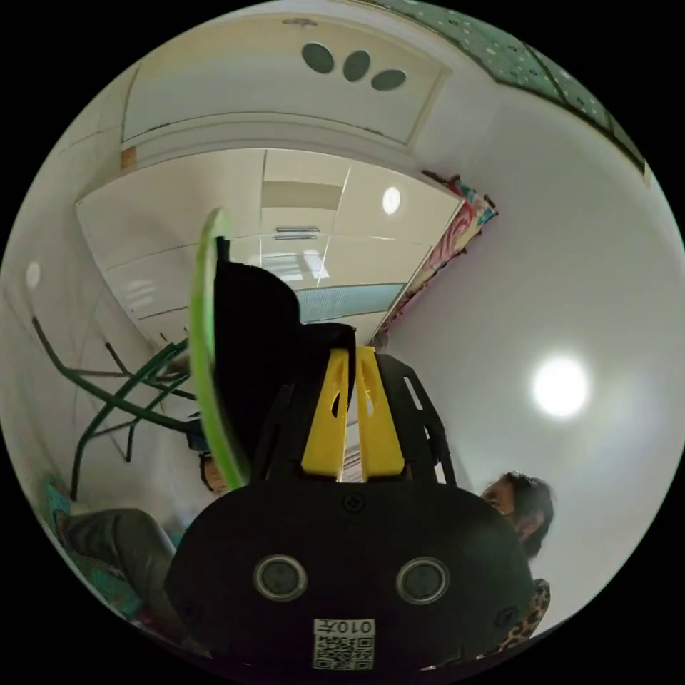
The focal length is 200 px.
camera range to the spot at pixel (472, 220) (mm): 1148
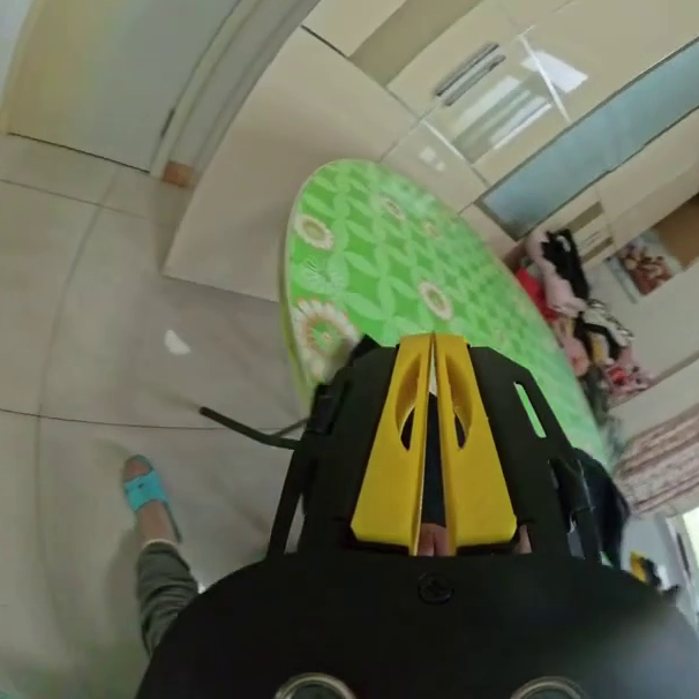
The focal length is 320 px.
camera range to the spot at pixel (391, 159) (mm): 843
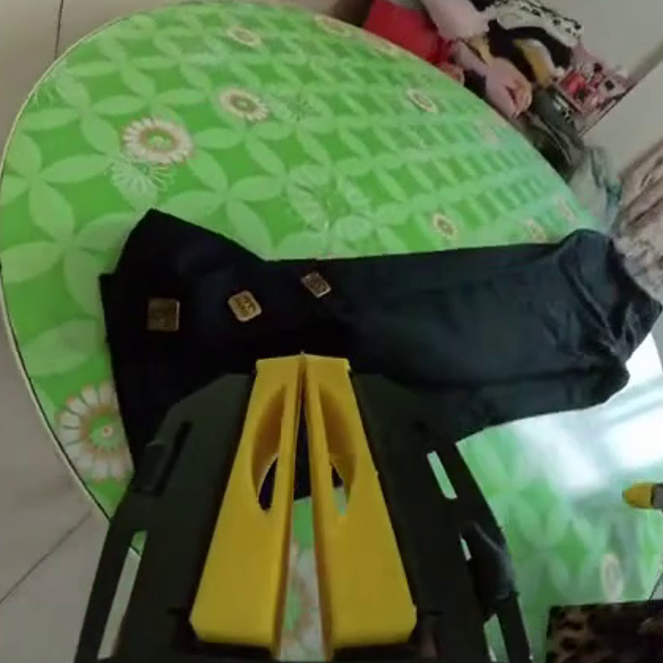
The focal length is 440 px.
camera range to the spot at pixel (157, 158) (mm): 344
